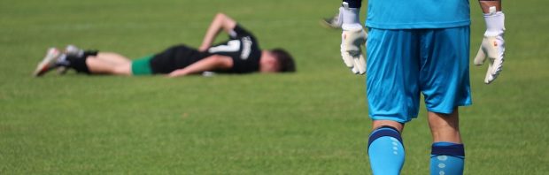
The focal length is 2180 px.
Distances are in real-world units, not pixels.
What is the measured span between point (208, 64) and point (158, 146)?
8.40m

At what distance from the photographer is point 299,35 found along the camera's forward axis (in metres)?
33.0

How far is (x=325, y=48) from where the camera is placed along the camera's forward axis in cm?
3009

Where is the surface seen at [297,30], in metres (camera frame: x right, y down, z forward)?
(0.37, -0.90, 34.44)

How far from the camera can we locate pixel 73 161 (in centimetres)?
1491

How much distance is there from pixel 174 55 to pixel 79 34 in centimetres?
887

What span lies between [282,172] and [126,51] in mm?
15531

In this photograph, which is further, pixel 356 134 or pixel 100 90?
pixel 100 90

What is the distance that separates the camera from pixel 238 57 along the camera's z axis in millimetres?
24859

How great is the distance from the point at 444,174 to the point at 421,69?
23.7 inches

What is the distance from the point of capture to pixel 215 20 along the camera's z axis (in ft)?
85.8

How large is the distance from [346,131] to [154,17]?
2304 centimetres

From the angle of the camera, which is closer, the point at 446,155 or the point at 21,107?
the point at 446,155

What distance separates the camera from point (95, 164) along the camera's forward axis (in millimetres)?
14664

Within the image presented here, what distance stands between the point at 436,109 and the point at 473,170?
3655mm

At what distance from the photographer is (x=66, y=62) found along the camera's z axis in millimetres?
24859

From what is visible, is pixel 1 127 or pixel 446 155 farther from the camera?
pixel 1 127

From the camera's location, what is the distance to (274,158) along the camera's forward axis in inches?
595

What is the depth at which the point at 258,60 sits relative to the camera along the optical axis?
25047 mm

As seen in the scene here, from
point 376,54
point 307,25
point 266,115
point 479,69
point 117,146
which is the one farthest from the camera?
point 307,25

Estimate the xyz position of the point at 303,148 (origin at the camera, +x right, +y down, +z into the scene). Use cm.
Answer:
(21, 44, 1602)

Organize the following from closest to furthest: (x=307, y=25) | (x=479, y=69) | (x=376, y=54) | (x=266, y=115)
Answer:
1. (x=376, y=54)
2. (x=266, y=115)
3. (x=479, y=69)
4. (x=307, y=25)

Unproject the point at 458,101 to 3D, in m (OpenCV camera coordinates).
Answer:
(0.89, 0.07, 10.62)
